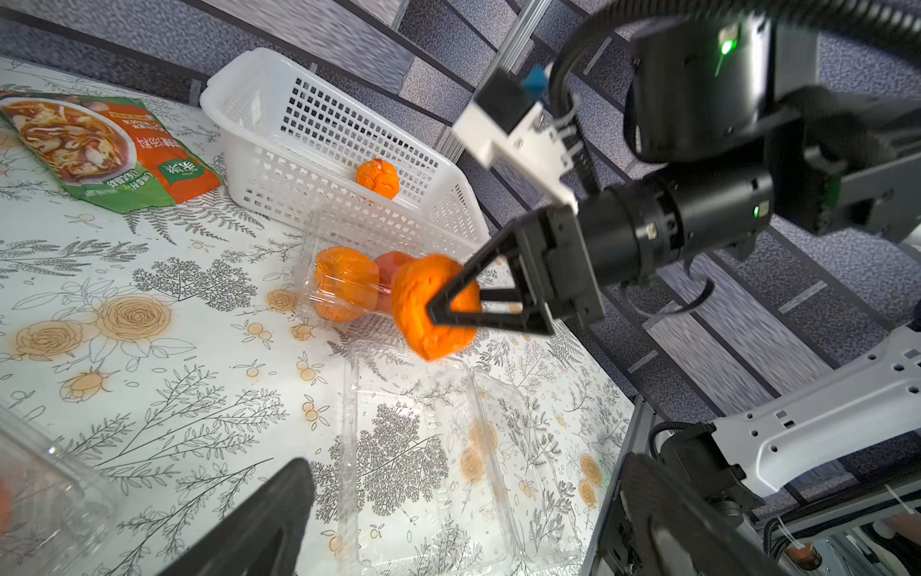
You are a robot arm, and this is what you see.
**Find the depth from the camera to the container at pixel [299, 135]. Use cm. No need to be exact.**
Roughly 52 cm.

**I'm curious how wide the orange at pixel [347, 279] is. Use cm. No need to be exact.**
Roughly 6 cm.

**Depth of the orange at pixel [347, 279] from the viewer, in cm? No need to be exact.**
Roughly 32 cm.

